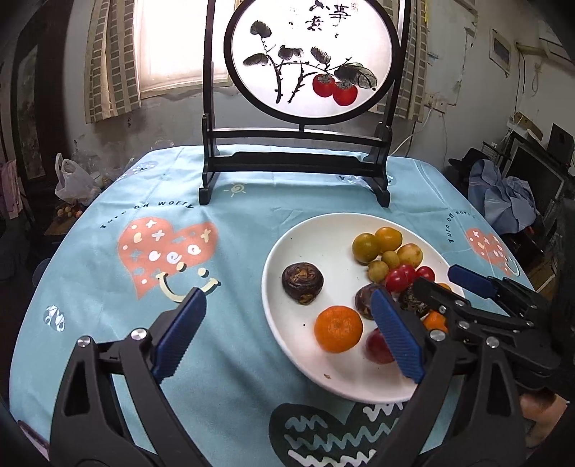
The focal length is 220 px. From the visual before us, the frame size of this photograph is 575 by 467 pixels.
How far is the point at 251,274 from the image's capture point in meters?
0.257

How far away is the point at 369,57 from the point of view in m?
0.271

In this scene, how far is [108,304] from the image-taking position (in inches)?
7.47

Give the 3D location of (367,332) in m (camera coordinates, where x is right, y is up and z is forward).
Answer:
(0.085, -0.111, 0.204)

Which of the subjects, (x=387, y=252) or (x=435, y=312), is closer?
(x=435, y=312)

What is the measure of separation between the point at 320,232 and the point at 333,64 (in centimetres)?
28.5

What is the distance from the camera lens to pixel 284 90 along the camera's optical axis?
335 mm

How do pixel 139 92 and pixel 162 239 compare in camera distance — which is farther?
pixel 139 92

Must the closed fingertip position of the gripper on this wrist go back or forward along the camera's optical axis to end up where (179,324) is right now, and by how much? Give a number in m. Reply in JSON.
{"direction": "back", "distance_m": 0.048}

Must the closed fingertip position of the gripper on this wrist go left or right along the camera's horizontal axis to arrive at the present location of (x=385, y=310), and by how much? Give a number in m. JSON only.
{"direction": "right", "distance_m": 0.050}

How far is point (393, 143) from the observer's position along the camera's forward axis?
97.0 cm

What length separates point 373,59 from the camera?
0.892 ft

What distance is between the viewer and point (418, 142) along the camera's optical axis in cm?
97.6

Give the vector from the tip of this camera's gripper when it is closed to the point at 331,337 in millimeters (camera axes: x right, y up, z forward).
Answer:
(39, -61, 43)

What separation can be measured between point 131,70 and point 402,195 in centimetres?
114.3

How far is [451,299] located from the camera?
0.376 feet

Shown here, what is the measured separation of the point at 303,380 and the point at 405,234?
246mm

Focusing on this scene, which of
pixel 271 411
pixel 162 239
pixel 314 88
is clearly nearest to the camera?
pixel 271 411

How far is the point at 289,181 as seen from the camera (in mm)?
437

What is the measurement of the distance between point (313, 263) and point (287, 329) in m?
0.103

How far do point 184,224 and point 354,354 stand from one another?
0.286 metres

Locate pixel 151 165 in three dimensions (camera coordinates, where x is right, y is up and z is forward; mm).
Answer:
(-342, 157, 465)

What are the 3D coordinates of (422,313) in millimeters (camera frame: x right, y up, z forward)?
(149, -95, 199)

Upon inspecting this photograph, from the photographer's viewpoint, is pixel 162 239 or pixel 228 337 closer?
pixel 228 337

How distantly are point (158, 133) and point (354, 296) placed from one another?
1117 mm

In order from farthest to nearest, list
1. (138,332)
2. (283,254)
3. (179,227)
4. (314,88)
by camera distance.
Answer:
(314,88) > (179,227) > (283,254) > (138,332)

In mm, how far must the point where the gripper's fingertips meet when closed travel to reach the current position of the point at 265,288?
80
